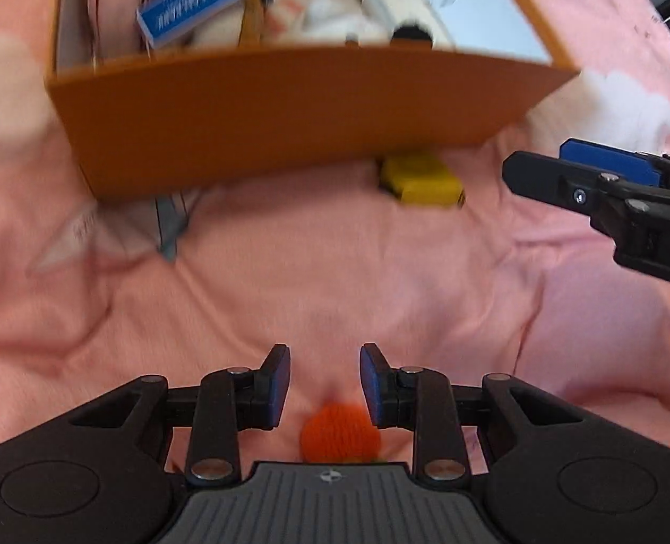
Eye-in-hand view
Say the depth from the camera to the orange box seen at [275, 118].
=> 17.0 cm
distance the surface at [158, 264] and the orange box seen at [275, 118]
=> 10.7 cm
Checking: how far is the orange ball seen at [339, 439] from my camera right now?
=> 19.3 cm
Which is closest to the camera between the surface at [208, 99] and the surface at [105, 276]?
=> The surface at [208, 99]
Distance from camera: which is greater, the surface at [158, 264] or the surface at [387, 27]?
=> The surface at [387, 27]
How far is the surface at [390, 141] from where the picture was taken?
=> 24.2 cm
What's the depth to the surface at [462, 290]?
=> 25.0 cm
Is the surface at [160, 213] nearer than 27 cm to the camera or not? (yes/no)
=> Yes
